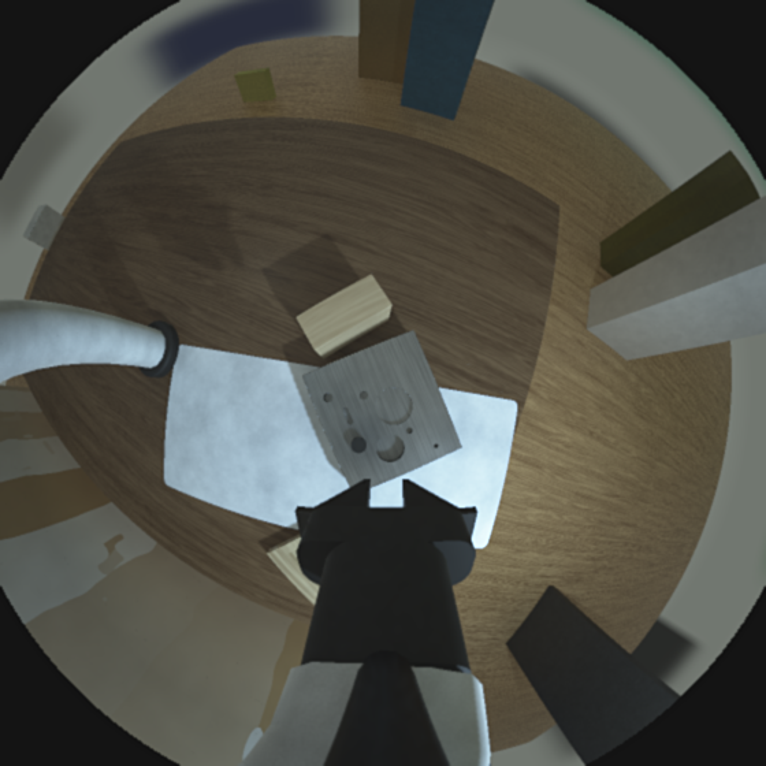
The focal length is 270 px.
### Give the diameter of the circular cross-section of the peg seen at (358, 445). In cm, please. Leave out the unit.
2

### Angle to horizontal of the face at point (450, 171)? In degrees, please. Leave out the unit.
0

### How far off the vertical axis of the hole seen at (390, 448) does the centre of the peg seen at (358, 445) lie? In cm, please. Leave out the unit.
4

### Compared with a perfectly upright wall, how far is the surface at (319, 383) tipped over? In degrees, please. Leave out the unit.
90

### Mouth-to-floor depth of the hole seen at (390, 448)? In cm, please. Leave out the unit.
1

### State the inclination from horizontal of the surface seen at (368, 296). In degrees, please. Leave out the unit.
0

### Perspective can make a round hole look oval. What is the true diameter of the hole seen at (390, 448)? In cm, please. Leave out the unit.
3

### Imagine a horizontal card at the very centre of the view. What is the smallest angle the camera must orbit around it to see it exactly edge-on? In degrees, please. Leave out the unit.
85

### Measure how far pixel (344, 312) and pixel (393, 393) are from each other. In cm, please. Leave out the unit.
11

